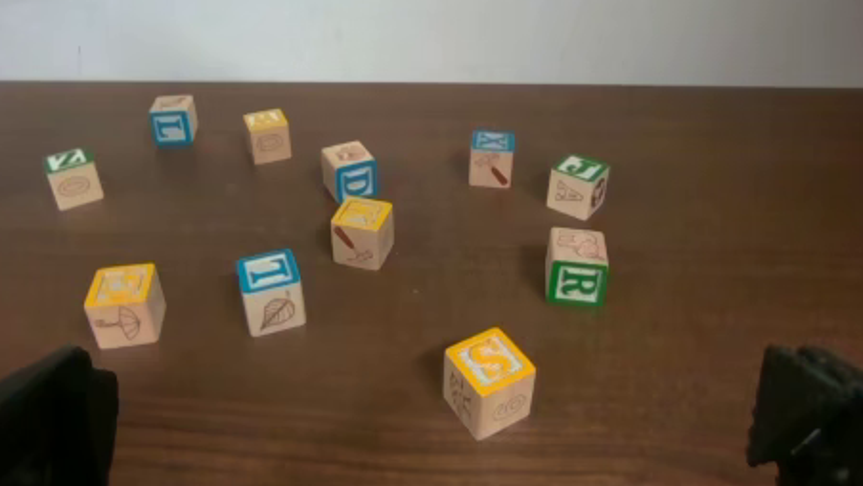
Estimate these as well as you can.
Query: Which side of the fingers is the W-sided cube at (268, 276) on, and how far over?
Result: 7.0 cm to the left.
Query: If we only count the gripper's forward direction, how far is the green R-sided cube at (575, 274) from the fingertips?
Result: 20.9 cm.
Query: how far sideways is the green R-sided cube at (575, 274) from the tool tip
Result: 9.2 cm to the right.
Query: How far forward, along the gripper's axis, is the W-sided cube at (268, 276) from the tips of the jaws?
Result: 19.4 cm.
